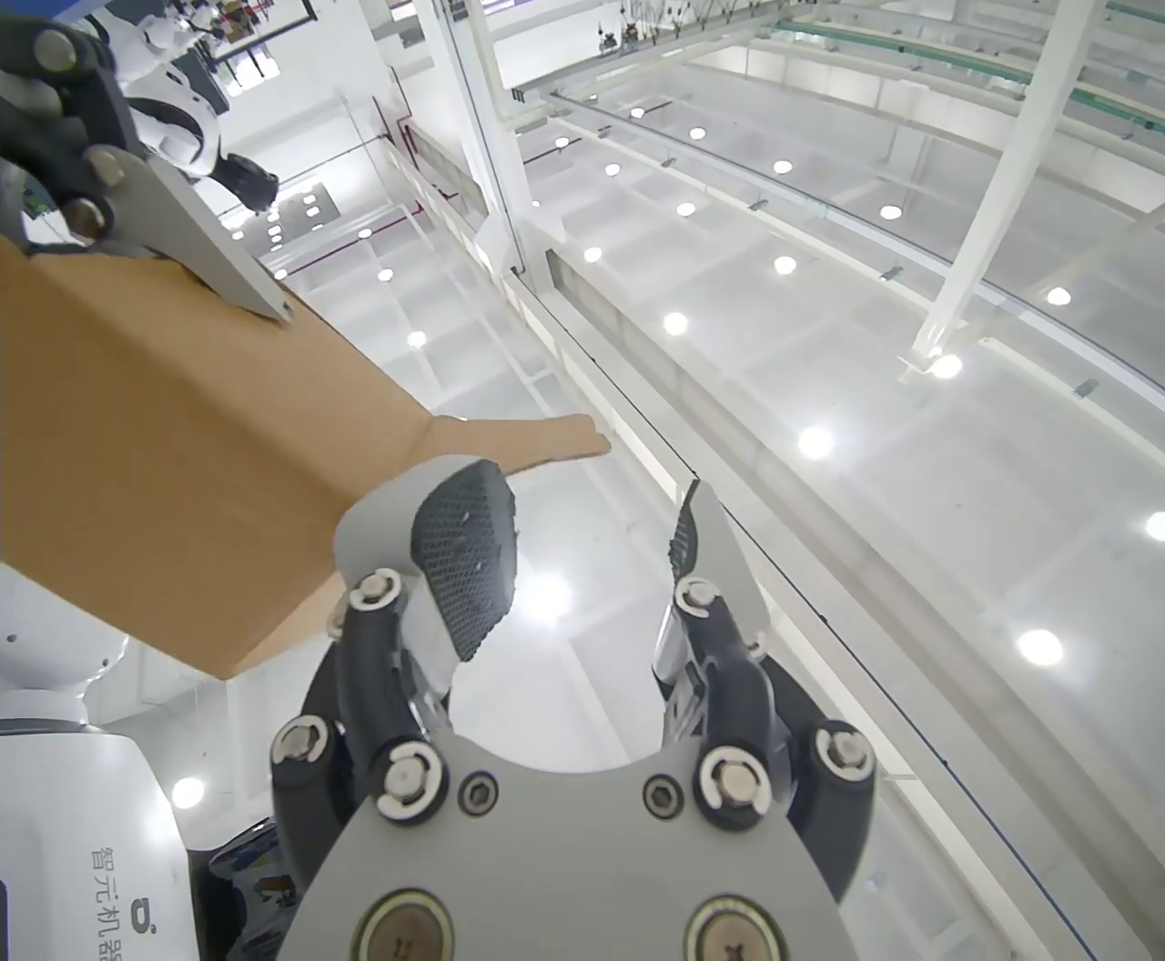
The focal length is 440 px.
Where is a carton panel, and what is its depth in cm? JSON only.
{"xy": [164, 437], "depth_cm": 8.2}
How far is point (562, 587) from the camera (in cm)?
467.3
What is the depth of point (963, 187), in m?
3.782
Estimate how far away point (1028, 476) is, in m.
3.130
